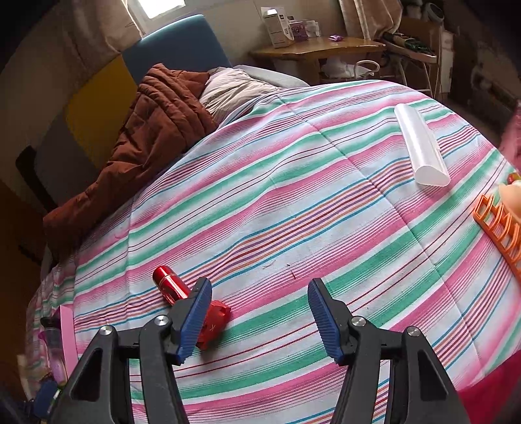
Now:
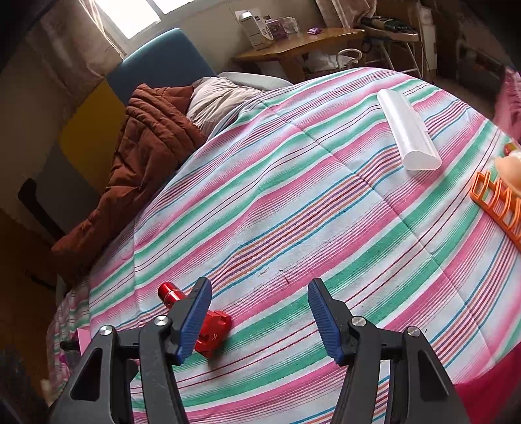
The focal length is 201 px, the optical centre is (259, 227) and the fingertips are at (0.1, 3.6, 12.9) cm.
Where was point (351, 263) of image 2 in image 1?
[359, 264]
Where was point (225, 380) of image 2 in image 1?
[220, 374]
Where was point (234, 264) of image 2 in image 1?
[238, 253]
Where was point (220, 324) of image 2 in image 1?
[219, 315]
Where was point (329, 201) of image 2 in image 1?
[341, 202]
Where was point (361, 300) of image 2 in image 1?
[367, 302]
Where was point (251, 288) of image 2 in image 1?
[254, 280]
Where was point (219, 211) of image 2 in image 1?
[227, 198]
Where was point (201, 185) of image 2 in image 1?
[209, 170]
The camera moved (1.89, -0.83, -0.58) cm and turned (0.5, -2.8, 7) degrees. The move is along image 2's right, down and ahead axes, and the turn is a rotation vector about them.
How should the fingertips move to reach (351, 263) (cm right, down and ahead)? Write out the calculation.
Match in image 1: (359, 264)
Lens distortion: too large to triangulate
Depth by eye ≈ 15.9 cm
Right of the camera ≈ 8.0 cm
Down from the camera ≈ 3.1 cm
Offset = (right, down, depth) - fingertips = (8.0, 3.1, 15.9) - (0.1, 3.6, 12.9) = (7.9, -0.5, 3.0) cm
If I closed now, would that point be between the fingertips? no
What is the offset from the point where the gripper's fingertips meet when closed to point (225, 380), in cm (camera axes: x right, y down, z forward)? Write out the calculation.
Match in image 1: (220, 374)
Lens distortion: too large to triangulate
Depth by eye ≈ 14.6 cm
Right of the camera ≈ -3.1 cm
Down from the camera ≈ 14.3 cm
Offset = (right, down, depth) - fingertips = (-3.1, 14.3, 14.6) - (0.1, 3.6, 12.9) = (-3.2, 10.7, 1.7) cm
If I closed now, would that point be between the fingertips? no
